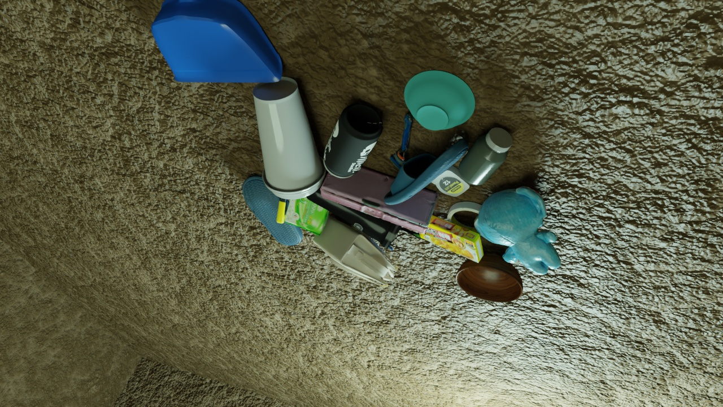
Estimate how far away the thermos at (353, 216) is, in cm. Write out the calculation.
Edges: (309, 195), (394, 239)
True size across the view: about 20.8 cm
Apparent size = sqrt((394 - 309)^2 + (239 - 195)^2) = 96 px
Focal length: about 520 px
Distance from the camera = focal length * true size / apparent size = 520 * 20.8 / 96 = 112.7 cm
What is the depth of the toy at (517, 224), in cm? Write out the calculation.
Edges: (506, 189), (537, 274)
True size across the view: about 17.1 cm
Apparent size = sqrt((537 - 506)^2 + (274 - 189)^2) = 90 px
Distance from the camera = focal length * true size / apparent size = 520 * 17.1 / 90 = 98.8 cm
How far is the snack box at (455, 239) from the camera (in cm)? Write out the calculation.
Edges: (419, 233), (480, 260)
True size across the view: about 14.2 cm
Apparent size = sqrt((480 - 419)^2 + (260 - 233)^2) = 67 px
Distance from the camera = focal length * true size / apparent size = 520 * 14.2 / 67 = 110.2 cm
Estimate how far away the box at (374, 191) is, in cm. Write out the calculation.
Edges: (326, 176), (433, 214)
True size across the view: about 23.2 cm
Apparent size = sqrt((433 - 326)^2 + (214 - 176)^2) = 114 px
Distance from the camera = focal length * true size / apparent size = 520 * 23.2 / 114 = 105.8 cm
